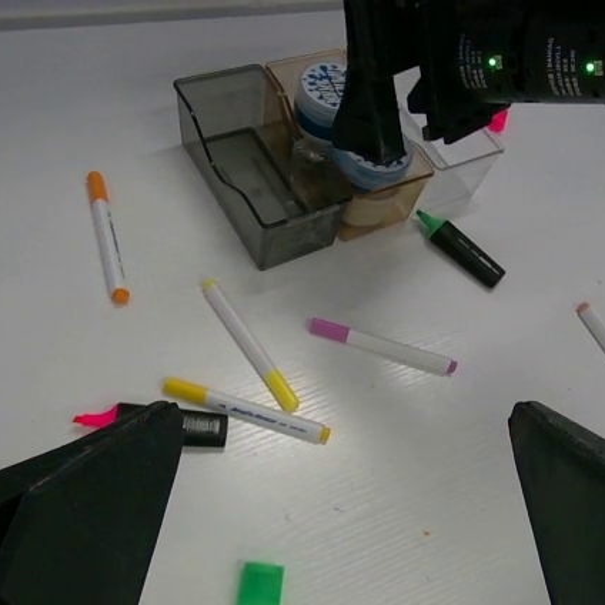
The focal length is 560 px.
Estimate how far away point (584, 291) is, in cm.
53.5
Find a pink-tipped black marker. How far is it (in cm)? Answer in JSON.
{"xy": [206, 428], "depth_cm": 38.0}
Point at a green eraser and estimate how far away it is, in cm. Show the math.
Position in the image: (263, 578)
Endpoints: (238, 587), (282, 593)
Apparent size = √((282 - 238)² + (593 - 587)²) = 44 px
Physical size ≈ 2.8 cm
Depth = focal length × physical size / apparent size = 560 × 2.8 / 44 = 35.6 cm
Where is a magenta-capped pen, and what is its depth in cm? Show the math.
Position in the image: (414, 357)
Endpoints: (310, 325), (454, 369)
Apparent size = √((454 - 310)² + (369 - 325)²) = 151 px
Physical size ≈ 12.1 cm
Depth = focal length × physical size / apparent size = 560 × 12.1 / 151 = 44.9 cm
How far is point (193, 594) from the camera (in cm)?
34.5
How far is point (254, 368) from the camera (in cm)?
42.0
